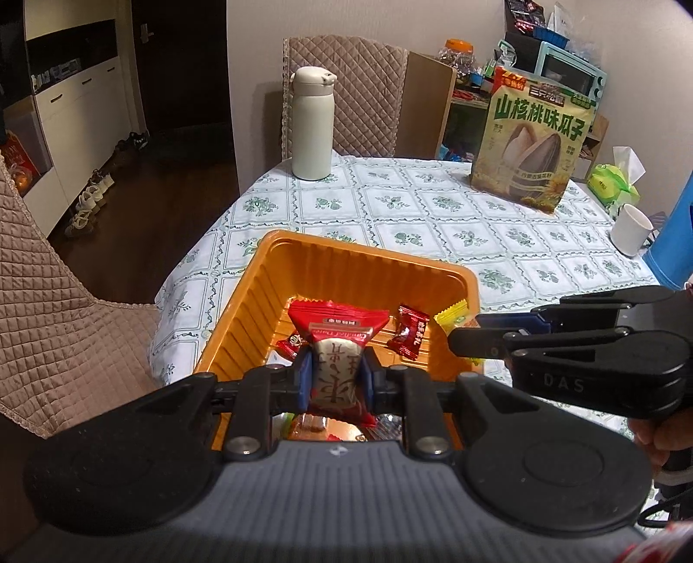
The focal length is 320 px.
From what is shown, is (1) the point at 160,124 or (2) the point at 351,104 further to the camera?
(1) the point at 160,124

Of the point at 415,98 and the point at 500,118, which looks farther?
the point at 415,98

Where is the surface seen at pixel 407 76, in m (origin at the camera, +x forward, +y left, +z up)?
(1.140, -0.286, 0.822)

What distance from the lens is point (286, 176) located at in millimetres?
530

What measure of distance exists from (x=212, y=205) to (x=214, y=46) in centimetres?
151.6

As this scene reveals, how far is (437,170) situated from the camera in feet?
1.937

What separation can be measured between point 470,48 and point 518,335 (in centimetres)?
129.3

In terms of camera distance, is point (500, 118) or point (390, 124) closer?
point (500, 118)

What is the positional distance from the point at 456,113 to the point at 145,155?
7.601ft

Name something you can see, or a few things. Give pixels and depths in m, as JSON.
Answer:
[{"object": "orange tray", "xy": [243, 321], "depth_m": 0.260}, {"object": "red-and-cream wrapped snack", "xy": [336, 347], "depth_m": 0.138}]

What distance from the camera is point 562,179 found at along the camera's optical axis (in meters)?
0.472

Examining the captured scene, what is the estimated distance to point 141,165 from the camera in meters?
2.059

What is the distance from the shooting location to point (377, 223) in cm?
45.2

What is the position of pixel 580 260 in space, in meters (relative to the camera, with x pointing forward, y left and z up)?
(0.438, -0.414, 0.023)

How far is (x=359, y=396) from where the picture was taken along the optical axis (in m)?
0.138

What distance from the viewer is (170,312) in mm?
344

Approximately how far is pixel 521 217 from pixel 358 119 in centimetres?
77.1

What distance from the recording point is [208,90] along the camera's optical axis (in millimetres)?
2268
